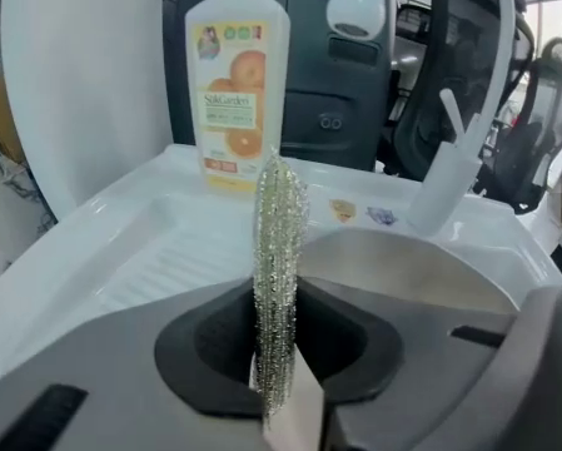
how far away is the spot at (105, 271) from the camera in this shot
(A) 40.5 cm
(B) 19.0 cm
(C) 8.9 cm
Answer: (B)
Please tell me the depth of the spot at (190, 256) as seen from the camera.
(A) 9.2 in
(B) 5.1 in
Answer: (A)
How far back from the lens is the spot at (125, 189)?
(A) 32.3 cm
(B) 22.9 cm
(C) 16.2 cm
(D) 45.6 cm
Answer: (B)
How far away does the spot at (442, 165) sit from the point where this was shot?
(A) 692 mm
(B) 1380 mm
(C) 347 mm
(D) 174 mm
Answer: (D)
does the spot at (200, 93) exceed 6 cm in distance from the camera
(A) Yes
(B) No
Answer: (A)
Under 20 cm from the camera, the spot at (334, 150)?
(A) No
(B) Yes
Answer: (A)
